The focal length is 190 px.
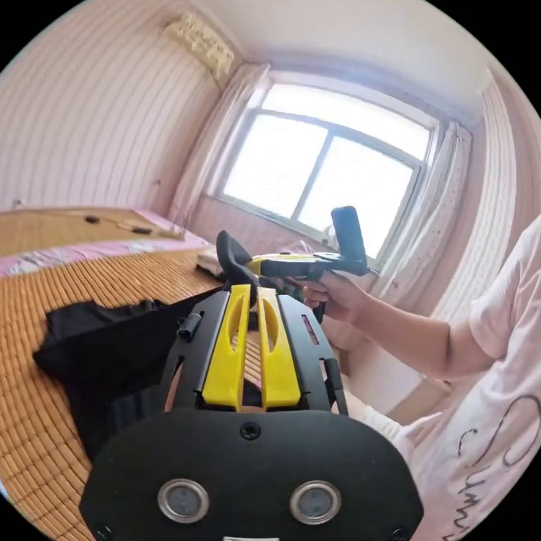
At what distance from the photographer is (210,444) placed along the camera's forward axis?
37 mm

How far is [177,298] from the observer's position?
29.87 inches

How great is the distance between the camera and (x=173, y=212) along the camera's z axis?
2028 millimetres

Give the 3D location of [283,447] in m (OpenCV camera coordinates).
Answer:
(0.005, 0.050, 0.038)

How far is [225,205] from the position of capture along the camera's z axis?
2.111 meters

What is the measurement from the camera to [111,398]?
0.259 metres

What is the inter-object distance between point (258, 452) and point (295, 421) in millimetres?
15

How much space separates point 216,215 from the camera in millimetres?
2140

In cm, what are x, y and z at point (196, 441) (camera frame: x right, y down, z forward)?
(-2.1, 5.0, 3.7)

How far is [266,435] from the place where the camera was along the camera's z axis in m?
0.041

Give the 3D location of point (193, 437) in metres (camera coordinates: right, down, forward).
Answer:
(-0.022, 0.049, 0.038)

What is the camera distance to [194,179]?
1986 mm

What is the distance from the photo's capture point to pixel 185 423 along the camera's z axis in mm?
41
